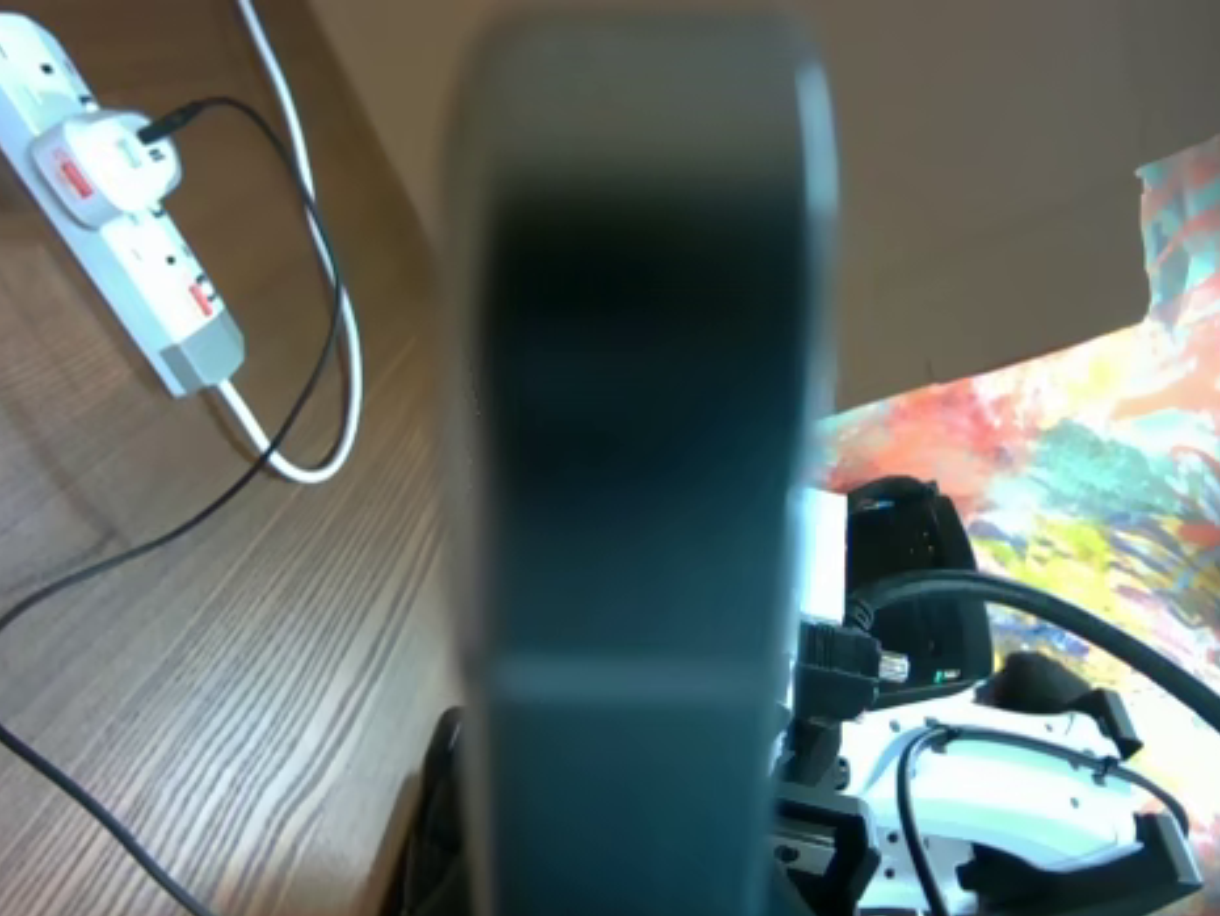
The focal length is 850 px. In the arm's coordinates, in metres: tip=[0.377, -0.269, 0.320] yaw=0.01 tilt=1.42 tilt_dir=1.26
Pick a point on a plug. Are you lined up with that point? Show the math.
Plug: at (111, 171)
Going straight down, the gripper lands: left of the image
Gap right in the image ≈ -0.011 m (measured parallel to the ground, though from here the point appears right of the landing spot)
Gap up in the image ≈ 0.351 m
Image right, in the arm's axes = (cos(yaw), sin(yaw)) = (cos(0.01), sin(0.01)) = (1.000, 0.010)
Image up, in the arm's axes = (-sin(yaw), cos(yaw)) = (-0.010, 1.000)
Move = gap right × image right + gap up × image up = -0.011 × (1.000, 0.010) + 0.351 × (-0.010, 1.000) = (-0.015, 0.351) m
Goal = tip + move = (0.377, -0.269) + (-0.015, 0.351) = (0.362, 0.082) m
Length of the move = √((-0.015)² + 0.351²) = 0.351 m
Lined up (within 0.02 m)? 0.351 ≥ 0.02, so no
